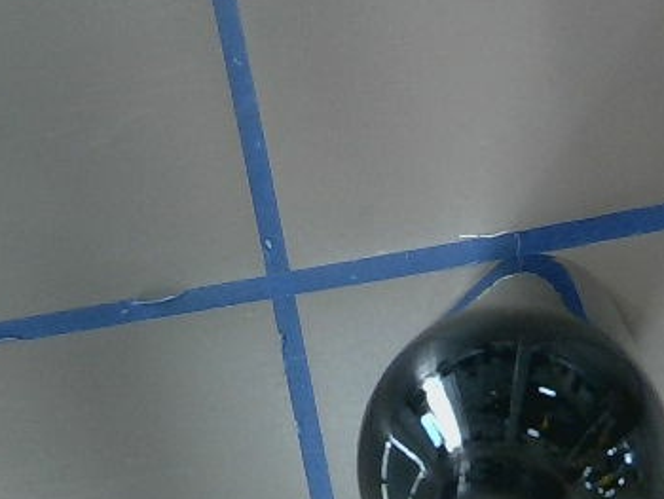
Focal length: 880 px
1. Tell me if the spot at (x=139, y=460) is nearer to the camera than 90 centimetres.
yes
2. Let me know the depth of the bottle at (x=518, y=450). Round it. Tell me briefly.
About 16 centimetres from the camera.
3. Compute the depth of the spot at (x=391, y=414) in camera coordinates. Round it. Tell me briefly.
Approximately 20 centimetres.
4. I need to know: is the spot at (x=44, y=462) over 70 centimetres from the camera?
no
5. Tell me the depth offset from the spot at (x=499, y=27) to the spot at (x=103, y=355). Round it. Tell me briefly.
It's 6 centimetres farther away.
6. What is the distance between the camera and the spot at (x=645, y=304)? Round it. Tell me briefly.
It's roughly 33 centimetres from the lens.
